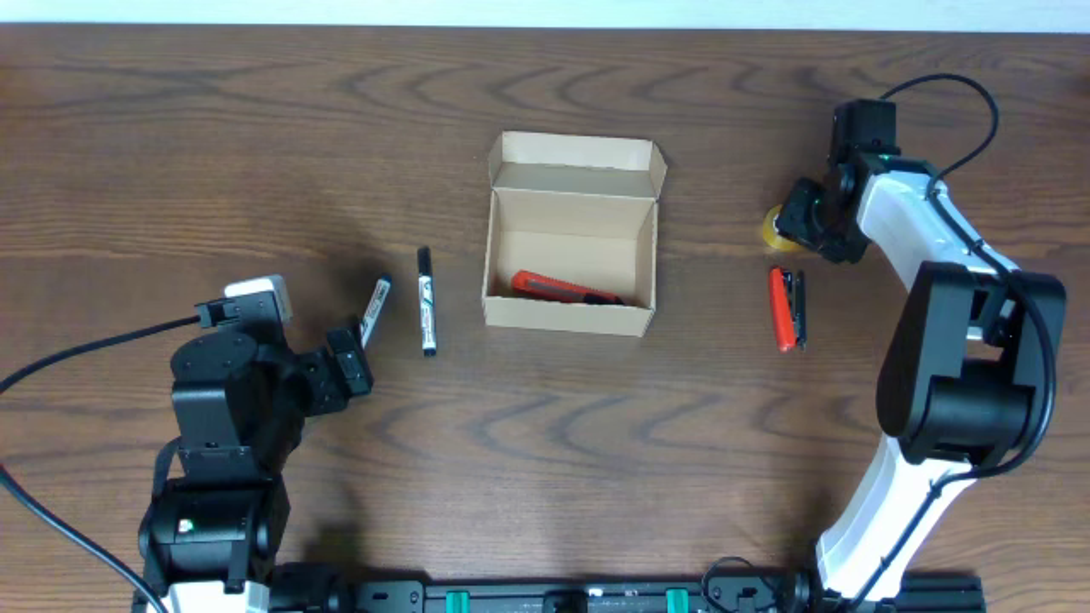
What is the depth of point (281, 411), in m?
0.608
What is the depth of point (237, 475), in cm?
54.6
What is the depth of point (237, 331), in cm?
56.2
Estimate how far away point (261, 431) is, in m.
0.581
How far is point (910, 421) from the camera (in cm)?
52.6
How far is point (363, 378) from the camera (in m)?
0.678
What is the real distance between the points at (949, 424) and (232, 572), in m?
0.480
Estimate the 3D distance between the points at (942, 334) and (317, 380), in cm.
47.8
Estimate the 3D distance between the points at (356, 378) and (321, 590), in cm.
18.7
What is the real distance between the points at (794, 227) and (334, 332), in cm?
52.5
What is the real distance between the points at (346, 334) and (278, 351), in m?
0.059
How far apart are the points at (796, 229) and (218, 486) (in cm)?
65.0
